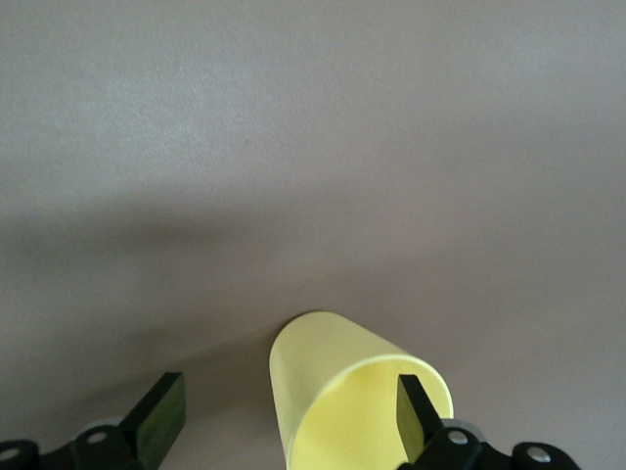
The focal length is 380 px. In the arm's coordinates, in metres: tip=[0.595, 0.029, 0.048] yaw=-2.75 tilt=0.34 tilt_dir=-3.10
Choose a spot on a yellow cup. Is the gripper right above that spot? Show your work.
Yellow cup: pixel (335, 371)
Going straight down, the gripper lands at: (292, 382)
Error right in the picture ~ 0.014 m
Error up in the picture ~ 0.011 m
Picture right, in the arm's axes = (cos(yaw), sin(yaw)) = (cos(-2.75), sin(-2.75)) = (-0.924, -0.382)
Picture up, in the arm's axes = (-sin(yaw), cos(yaw)) = (0.382, -0.924)
Move = error right * picture right + error up * picture up = 0.014 * (-0.924, -0.382) + 0.011 * (0.382, -0.924) = (-0.009, -0.016) m
Goal = tip + move = (0.595, 0.029) + (-0.009, -0.016) = (0.586, 0.013) m
Length of the move = sqrt((-0.009)**2 + (-0.016)**2) = 0.018 m
Lined up (within 0.02 m)? 0.018 < 0.02, so yes
